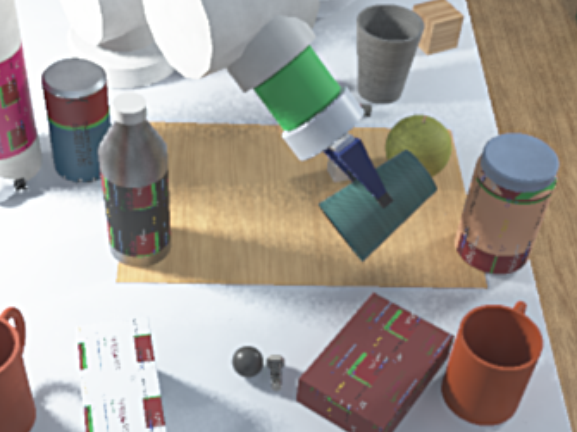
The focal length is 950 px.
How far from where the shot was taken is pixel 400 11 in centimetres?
114.5

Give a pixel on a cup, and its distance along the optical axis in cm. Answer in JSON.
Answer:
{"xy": [386, 57], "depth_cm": 110.7}

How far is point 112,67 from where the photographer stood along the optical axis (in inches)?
44.52

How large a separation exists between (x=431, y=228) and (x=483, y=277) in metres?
0.083

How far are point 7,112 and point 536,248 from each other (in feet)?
4.009

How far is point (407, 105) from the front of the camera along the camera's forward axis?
1.166 m

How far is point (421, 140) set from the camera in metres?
1.021

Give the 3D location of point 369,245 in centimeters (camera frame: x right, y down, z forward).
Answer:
(7.4, 2.7, 86.3)

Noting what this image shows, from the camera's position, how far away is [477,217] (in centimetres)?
92.9

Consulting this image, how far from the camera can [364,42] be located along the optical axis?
3.639 feet

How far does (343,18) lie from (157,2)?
0.512 meters

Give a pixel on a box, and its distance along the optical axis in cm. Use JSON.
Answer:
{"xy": [374, 370], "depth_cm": 82.9}

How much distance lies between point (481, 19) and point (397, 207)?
1732mm

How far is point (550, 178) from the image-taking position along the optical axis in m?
0.888

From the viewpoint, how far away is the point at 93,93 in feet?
3.135

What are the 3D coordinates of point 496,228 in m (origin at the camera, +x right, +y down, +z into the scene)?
(0.202, 0.012, 0.921)
